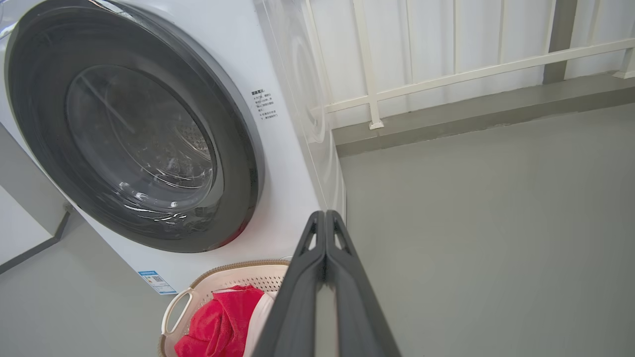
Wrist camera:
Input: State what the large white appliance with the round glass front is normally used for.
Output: It is normally used for washing clothes.
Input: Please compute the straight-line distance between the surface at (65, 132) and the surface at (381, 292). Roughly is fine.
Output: 750 millimetres
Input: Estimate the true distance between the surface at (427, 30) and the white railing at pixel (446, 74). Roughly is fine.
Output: 227 millimetres
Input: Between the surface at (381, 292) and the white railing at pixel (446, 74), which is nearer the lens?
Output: the surface at (381, 292)
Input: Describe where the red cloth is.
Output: The red cloth is in the pale pink basket.
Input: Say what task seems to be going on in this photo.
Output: The gripper seems to be doing laundry, perhaps moving items between the basket and the washing machine.
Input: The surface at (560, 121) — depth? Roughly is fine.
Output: 980 millimetres
